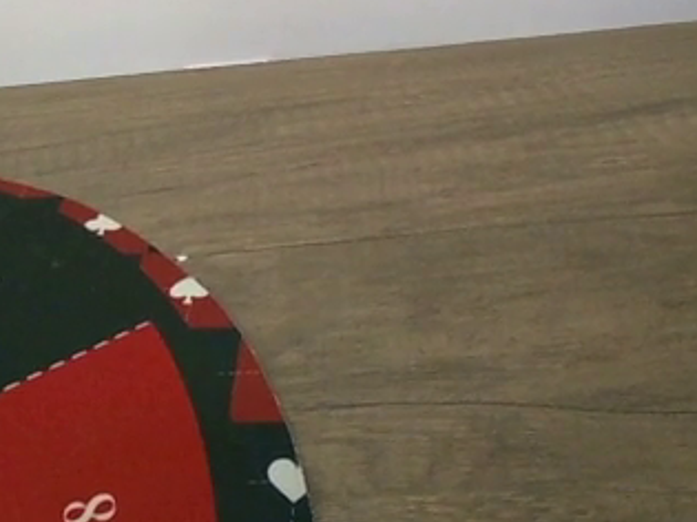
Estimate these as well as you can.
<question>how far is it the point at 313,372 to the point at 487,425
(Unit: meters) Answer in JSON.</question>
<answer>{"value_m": 0.057}</answer>
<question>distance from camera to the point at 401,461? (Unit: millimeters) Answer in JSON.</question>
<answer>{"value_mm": 253}</answer>
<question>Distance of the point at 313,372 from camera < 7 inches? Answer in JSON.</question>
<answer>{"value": false}</answer>
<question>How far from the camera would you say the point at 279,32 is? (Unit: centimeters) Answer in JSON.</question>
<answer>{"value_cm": 48.9}</answer>
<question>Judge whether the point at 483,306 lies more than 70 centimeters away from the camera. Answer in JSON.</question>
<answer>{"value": false}</answer>
